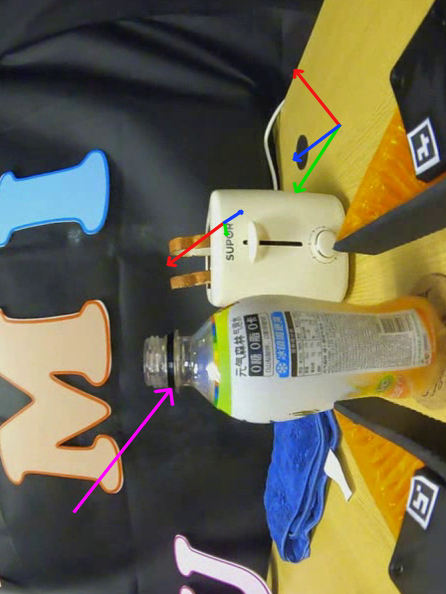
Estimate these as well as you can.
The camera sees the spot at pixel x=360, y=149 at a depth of 0.297 metres.
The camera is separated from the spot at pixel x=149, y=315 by 0.600 metres.
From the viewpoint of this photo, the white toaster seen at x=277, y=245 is 0.317 metres away.
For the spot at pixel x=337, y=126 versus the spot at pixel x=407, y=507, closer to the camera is the spot at pixel x=407, y=507.
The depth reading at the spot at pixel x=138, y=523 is 0.590 metres.
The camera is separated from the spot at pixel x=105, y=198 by 0.568 metres.
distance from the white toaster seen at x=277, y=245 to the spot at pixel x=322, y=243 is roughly 0.053 metres
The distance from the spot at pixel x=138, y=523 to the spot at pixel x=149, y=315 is 0.496 metres.
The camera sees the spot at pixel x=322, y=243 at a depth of 0.312 metres.
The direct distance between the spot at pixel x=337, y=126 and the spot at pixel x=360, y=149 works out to 0.072 metres.
